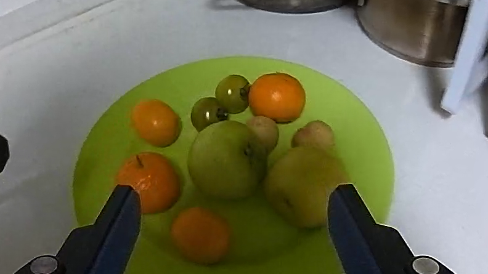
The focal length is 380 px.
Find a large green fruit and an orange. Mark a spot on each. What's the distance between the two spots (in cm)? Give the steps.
Large green fruit: pixel (227, 158), depth ≈ 22.1 cm
Orange: pixel (148, 172), depth ≈ 22.4 cm
Offset in the image plane ≈ 4.9 cm
Depth offset = 22.4 - 22.1 = 0.3 cm
Straight-line distance = sqrt(offset in the image plane^2 + depth offset^2) = sqrt(4.9^2 + 0.3^2) = 4.9 cm
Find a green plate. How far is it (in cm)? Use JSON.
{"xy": [278, 266], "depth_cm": 19.7}
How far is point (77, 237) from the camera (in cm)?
8.7
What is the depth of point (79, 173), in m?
0.25
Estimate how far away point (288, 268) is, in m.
0.20
